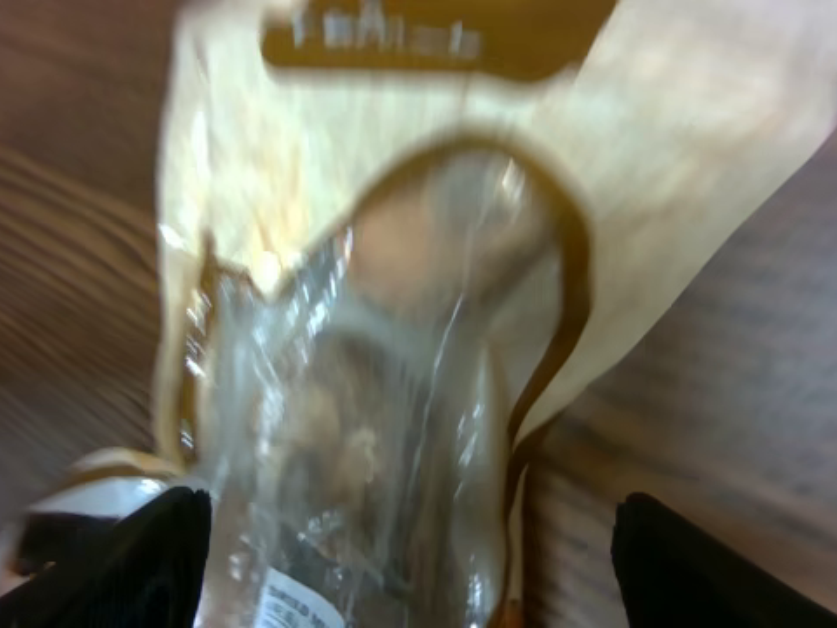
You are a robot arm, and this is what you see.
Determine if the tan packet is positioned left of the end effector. no
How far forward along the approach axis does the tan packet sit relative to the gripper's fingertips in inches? approximately 1.2 inches
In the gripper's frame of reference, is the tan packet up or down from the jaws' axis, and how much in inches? up 2.4 inches
